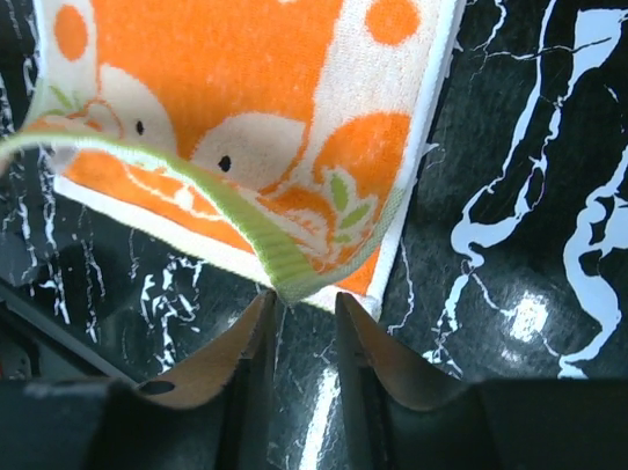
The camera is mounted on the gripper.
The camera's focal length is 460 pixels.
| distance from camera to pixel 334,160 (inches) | 7.6 |
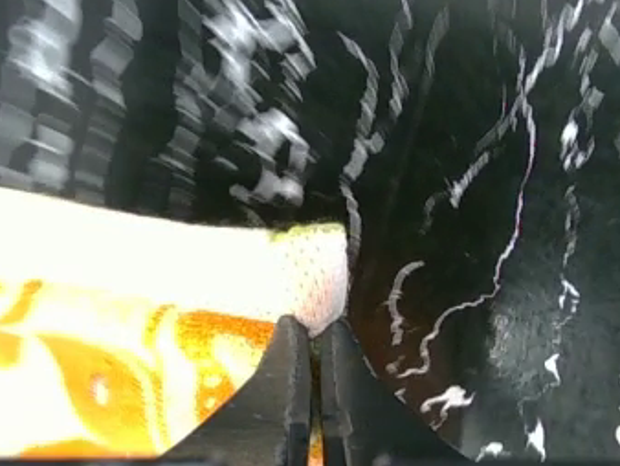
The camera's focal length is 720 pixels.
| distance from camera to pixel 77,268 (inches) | 7.5 |
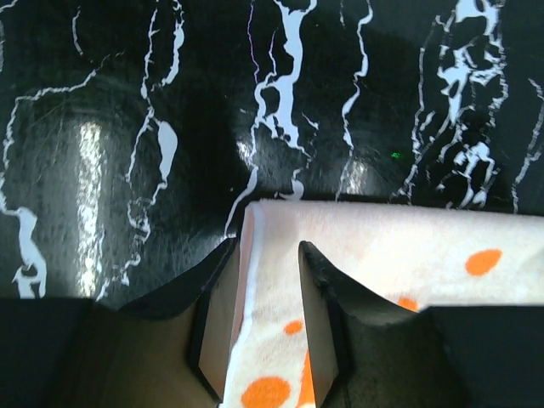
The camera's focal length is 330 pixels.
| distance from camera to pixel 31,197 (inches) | 5.7 |
